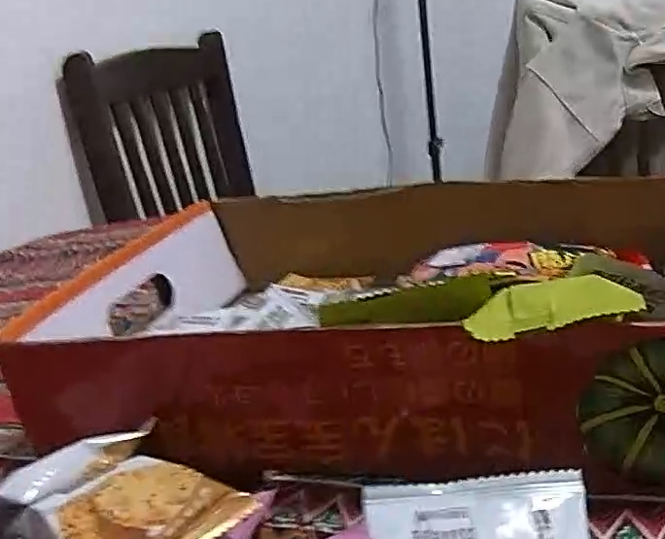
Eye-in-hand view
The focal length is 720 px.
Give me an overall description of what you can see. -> An open cardboard carton with a dark red outside sits on a table with a patterned cloth, holding wrappers in green, white and other colours. More packets lie in front of it, one with a picture of a cracker. Behind the table are a dark wooden chair, a pale wall and a beige garment hanging on the right.
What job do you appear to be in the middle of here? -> Sorting or packing wrapped items
Need depth of the spot at pixel (562,343) from the camera. Report lengths in mm. -> The camera sees the spot at pixel (562,343) at a depth of 221 millimetres.
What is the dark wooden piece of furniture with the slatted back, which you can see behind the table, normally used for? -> It is a chair, used for sitting on.
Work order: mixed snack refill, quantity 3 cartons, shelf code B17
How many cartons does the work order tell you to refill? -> 3 cartons
